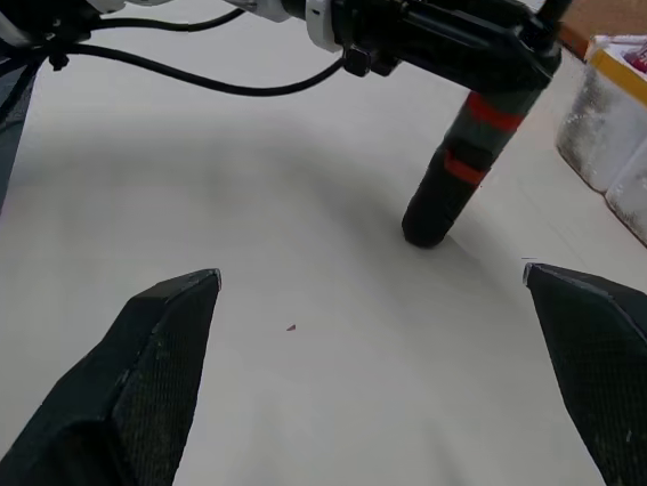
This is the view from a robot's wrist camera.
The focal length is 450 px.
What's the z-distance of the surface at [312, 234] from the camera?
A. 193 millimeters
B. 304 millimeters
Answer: B. 304 millimeters
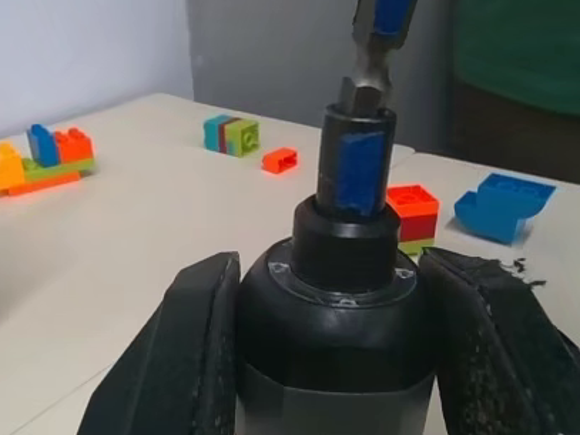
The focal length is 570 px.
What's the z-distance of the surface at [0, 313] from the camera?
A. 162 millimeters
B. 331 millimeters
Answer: B. 331 millimeters
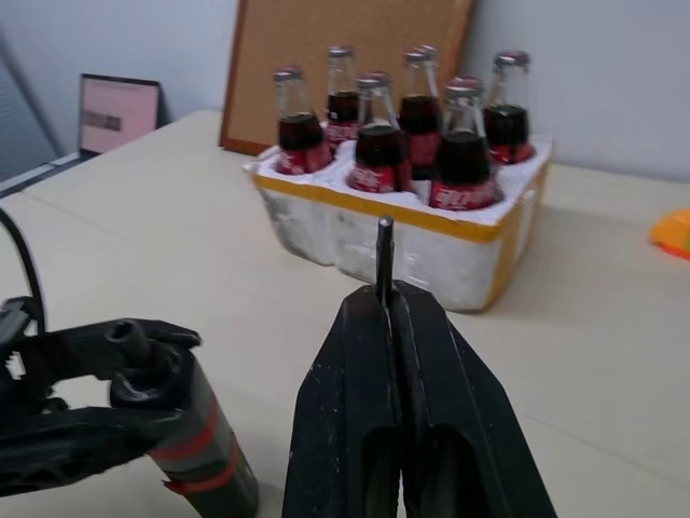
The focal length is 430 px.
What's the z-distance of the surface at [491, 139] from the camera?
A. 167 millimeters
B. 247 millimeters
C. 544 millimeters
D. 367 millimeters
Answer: D. 367 millimeters
